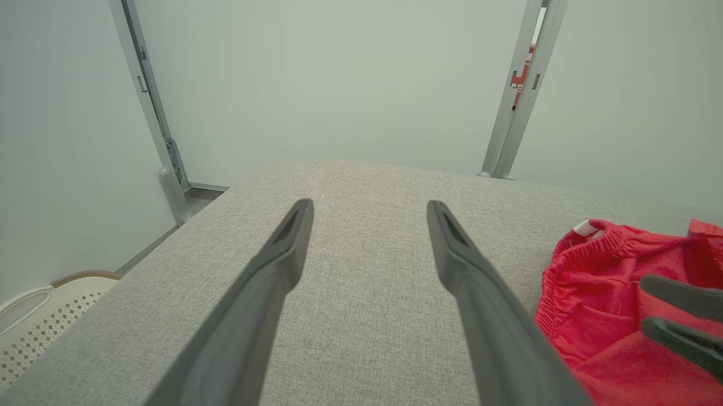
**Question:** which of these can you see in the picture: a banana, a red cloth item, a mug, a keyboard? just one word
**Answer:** cloth

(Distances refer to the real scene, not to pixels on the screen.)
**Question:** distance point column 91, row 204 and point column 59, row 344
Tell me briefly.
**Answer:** Close to 460 millimeters.

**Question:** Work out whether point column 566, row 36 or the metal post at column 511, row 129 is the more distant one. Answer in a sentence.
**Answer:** The metal post at column 511, row 129 sits farther back.

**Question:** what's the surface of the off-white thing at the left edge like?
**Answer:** it's dotted with rows of small holes and has a handle-like loop.

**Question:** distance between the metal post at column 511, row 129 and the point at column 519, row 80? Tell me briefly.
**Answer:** ~120 millimeters

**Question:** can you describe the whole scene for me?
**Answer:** a grey fabric-covered surface stretches out between two dark gripper fingers, with a bunched-up red cloth item on the right and part of another gripper reaching over it. an off-white container with holes sits at the lower left. pale panels with metal posts close off the back and left side.

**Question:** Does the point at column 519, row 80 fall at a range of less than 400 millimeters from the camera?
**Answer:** No.

